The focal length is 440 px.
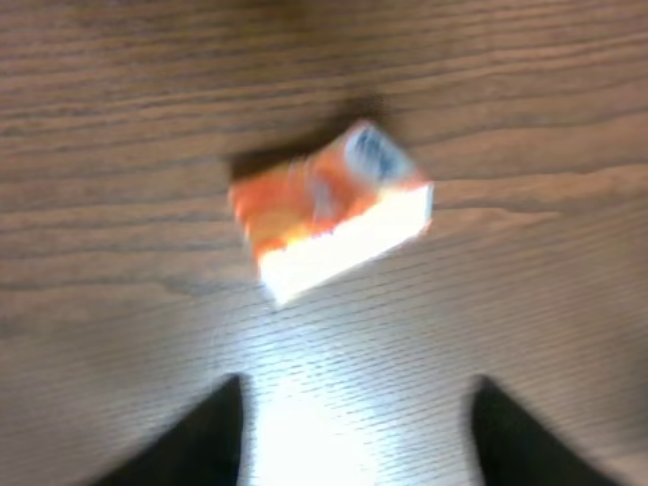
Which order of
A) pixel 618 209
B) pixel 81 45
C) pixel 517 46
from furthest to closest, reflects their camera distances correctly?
1. pixel 618 209
2. pixel 517 46
3. pixel 81 45

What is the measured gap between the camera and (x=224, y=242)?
0.210 meters

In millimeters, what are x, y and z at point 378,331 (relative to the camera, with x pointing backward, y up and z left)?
(-228, -46, -29)

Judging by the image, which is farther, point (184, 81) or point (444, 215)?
point (444, 215)

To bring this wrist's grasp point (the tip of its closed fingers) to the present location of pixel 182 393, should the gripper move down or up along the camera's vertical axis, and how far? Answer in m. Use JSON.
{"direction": "down", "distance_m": 0.040}

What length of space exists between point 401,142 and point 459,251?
0.065 meters

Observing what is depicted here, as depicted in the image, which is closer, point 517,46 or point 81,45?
point 81,45

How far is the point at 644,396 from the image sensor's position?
0.258 m

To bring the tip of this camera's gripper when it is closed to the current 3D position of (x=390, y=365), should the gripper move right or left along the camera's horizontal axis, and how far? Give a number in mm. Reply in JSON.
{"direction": "right", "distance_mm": 30}

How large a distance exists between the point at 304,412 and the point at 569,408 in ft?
0.524

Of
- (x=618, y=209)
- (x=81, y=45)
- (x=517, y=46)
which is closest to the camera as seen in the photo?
(x=81, y=45)

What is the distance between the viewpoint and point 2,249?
199 mm

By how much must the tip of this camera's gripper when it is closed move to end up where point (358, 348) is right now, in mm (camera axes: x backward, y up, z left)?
(-134, -21, -12)

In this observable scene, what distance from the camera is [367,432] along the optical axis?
0.238 meters

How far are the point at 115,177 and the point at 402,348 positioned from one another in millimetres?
162

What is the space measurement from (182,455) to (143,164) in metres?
0.161

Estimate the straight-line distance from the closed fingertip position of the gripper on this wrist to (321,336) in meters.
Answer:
0.131

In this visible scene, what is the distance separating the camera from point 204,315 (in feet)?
0.707

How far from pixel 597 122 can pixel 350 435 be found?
8.43 inches

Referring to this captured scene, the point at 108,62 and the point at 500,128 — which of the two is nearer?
the point at 108,62

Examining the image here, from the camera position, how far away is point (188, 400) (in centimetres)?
22.2

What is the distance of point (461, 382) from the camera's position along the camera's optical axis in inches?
9.44

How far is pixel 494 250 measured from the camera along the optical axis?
0.228 meters

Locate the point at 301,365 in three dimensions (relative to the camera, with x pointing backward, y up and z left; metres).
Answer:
(-0.226, -0.063, 0.011)

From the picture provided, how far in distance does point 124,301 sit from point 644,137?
0.922 feet

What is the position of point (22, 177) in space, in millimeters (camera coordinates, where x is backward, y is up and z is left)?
(-195, 28, 128)

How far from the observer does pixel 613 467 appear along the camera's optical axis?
0.266 m
